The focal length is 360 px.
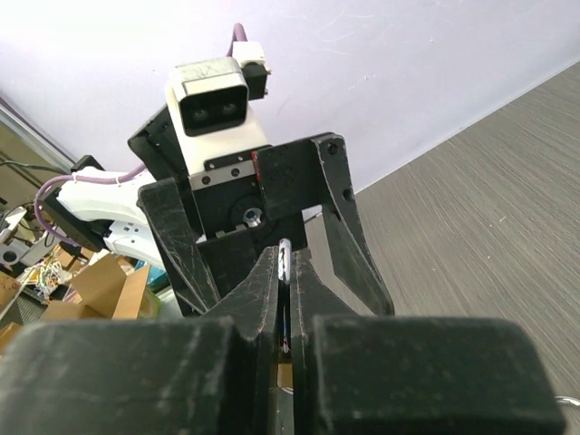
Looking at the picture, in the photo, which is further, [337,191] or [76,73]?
[76,73]

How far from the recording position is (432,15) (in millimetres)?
622

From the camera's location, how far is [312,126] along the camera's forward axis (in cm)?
72.1

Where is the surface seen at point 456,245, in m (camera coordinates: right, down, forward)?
(0.240, 0.041, 0.514)

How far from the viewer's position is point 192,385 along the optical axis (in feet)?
0.119

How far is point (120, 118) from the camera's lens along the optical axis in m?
0.683

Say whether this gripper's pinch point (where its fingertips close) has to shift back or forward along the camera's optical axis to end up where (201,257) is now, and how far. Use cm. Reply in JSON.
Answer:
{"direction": "forward", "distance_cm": 5.8}

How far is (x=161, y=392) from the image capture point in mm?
31

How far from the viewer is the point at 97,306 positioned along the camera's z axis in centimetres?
89.6

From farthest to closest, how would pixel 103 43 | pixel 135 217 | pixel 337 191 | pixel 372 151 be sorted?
pixel 372 151 → pixel 103 43 → pixel 135 217 → pixel 337 191

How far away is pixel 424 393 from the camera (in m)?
0.030

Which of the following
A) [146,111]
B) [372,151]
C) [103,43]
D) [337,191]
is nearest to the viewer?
[337,191]

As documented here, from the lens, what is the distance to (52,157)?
0.702 meters

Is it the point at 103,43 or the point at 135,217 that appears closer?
the point at 135,217

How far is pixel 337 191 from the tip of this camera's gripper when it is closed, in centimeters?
9.8

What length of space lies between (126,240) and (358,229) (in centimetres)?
39.4

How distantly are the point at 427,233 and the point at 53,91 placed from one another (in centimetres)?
70.7

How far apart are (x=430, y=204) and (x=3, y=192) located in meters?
2.378

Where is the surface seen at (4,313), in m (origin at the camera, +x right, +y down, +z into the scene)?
(-2.665, 0.890, 3.257)

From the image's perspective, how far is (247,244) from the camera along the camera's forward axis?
0.808ft

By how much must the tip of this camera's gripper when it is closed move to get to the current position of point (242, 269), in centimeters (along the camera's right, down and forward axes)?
(-3.1, 1.9, 9.8)

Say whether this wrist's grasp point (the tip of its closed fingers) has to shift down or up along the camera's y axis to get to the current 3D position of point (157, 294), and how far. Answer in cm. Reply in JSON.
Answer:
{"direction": "down", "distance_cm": 19.1}

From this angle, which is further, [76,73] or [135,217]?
[76,73]

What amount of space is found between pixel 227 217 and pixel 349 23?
52.4 cm

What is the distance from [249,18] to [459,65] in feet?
1.324

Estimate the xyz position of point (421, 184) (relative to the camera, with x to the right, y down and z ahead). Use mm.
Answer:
(237, -60, 644)
